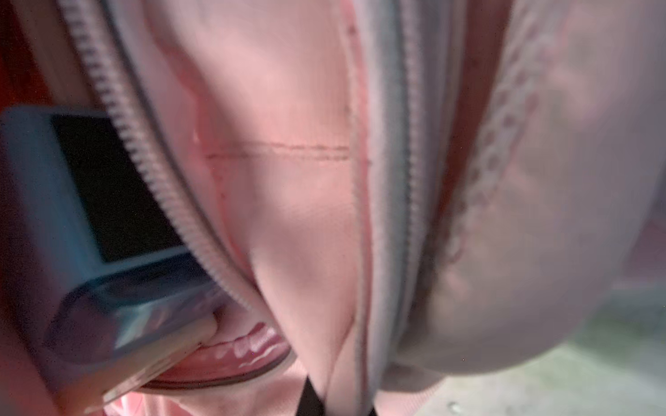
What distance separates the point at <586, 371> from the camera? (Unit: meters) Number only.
0.097
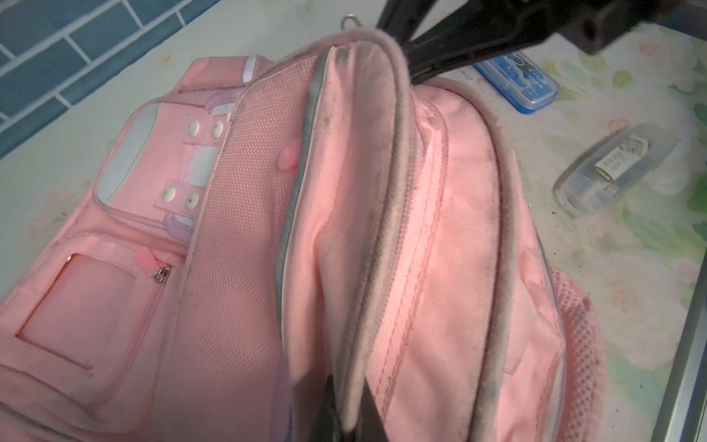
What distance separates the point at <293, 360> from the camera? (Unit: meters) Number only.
0.085
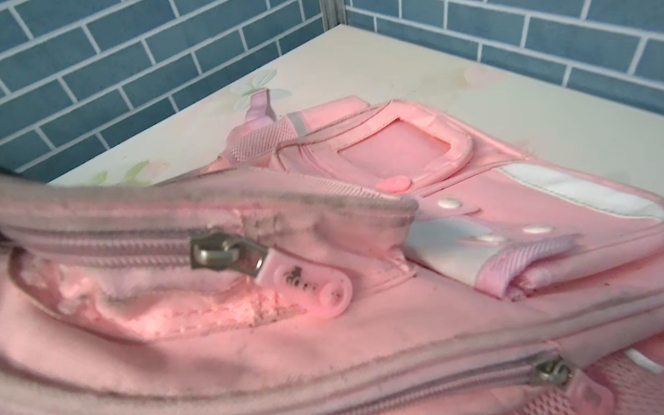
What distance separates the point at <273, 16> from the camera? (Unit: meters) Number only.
0.688
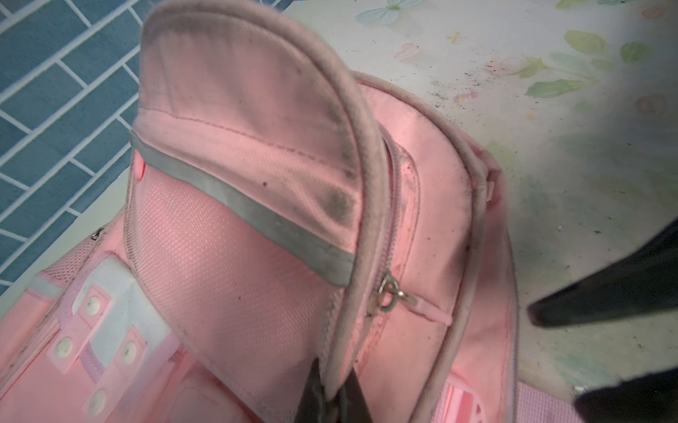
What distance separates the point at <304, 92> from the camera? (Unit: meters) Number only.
0.073
